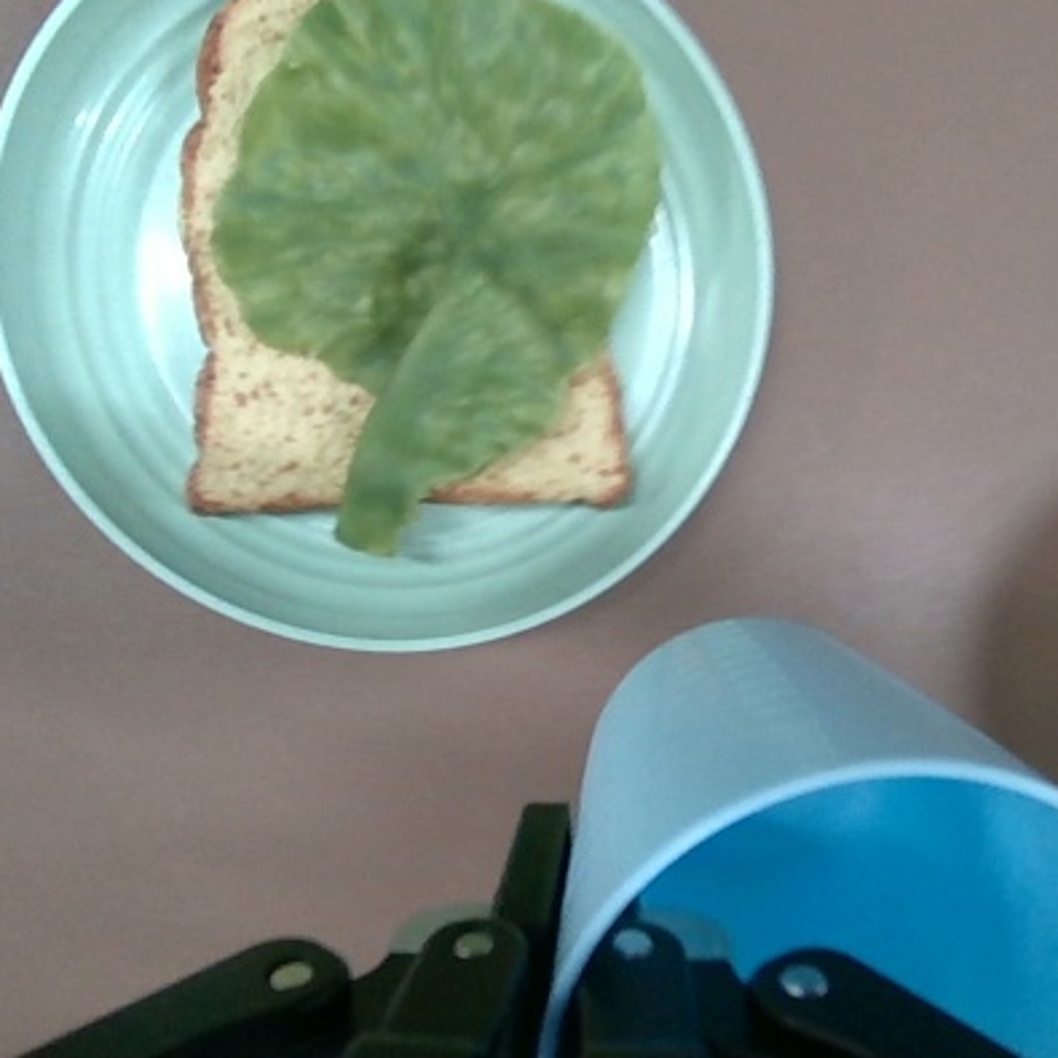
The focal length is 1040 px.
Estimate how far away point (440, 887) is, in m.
0.31
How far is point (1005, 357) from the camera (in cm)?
33.6
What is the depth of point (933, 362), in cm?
33.0
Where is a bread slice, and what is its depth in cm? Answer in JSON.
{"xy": [279, 421], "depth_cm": 26.6}
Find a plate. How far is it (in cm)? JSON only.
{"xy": [84, 274], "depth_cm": 26.3}
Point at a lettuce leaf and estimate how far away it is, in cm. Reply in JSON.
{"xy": [440, 199], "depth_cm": 26.4}
